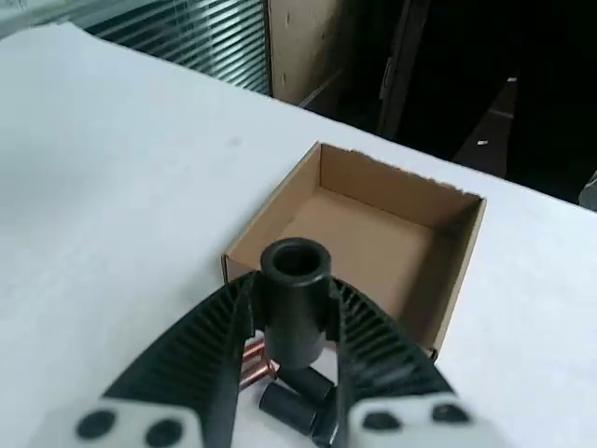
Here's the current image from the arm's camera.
**Question:** Which is nearer to the camera, would you say: the black sleeve located at (296,289) or the spot at pixel (79,51)?
**Answer:** The black sleeve located at (296,289)

**Question:** Which one is deeper in the image, the spot at pixel (328,317) or the spot at pixel (65,152)?
**Answer:** The spot at pixel (65,152)

**Question:** Who's closer to the camera, the spot at pixel (247,66) or the spot at pixel (160,239)?
**Answer:** The spot at pixel (160,239)

**Question:** Camera-wise, the spot at pixel (95,254) or the spot at pixel (128,161), which is closer?
**Answer:** The spot at pixel (95,254)

**Question:** Could you work out the distance between the black sleeve located at (296,289) and the spot at pixel (160,239)? A rough figure will do.
**Answer:** 258 mm

